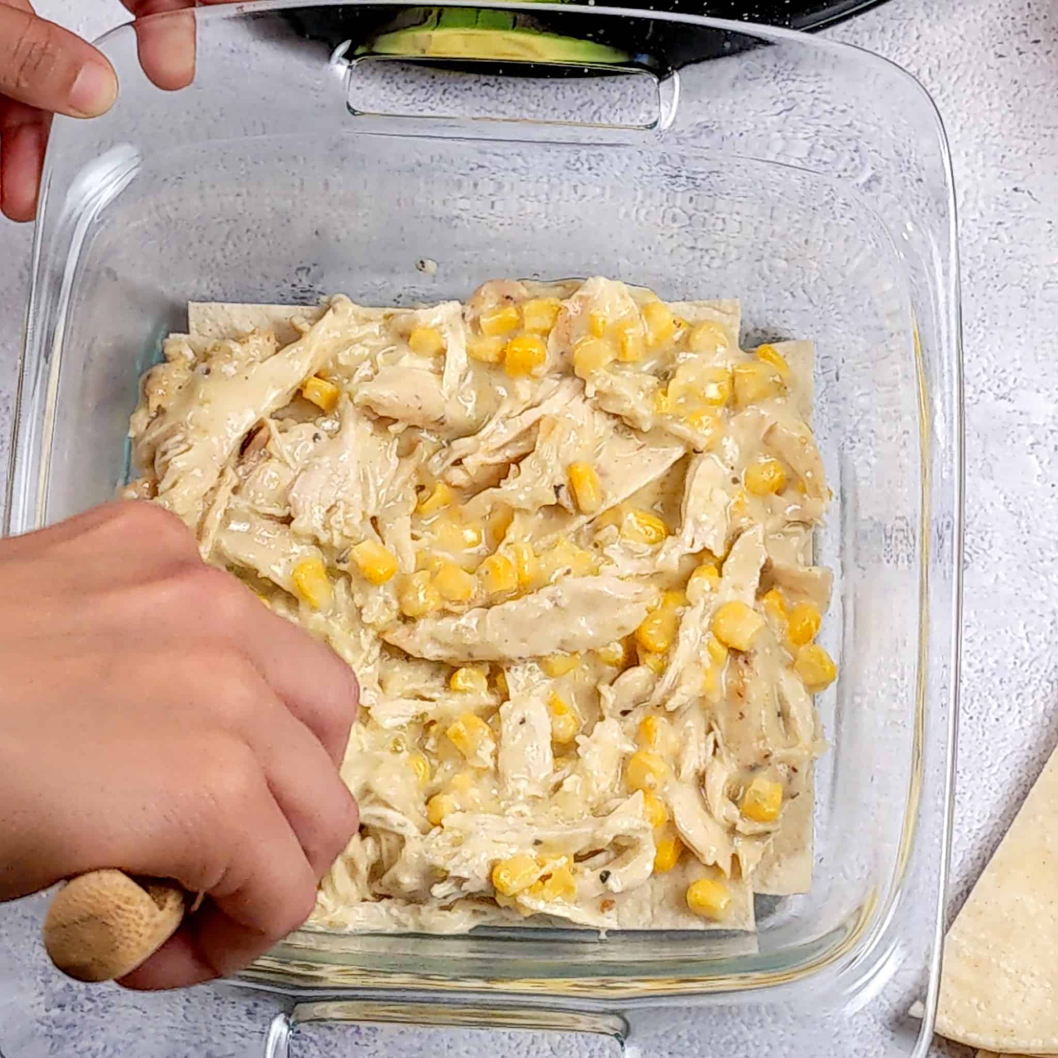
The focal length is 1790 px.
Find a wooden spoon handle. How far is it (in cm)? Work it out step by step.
Location: (110, 923)
Edges: (45, 946), (185, 897)
Size in the image = √((185 − 45)² + (946 − 897)²) = 148 px
Actual size ≈ 3.0 cm
Depth = focal length × actual size ÷ size in the image = 1790 × 3.0 ÷ 148 = 36.3 cm
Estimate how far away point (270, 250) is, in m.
0.52
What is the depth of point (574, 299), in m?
0.51
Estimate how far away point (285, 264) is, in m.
0.52
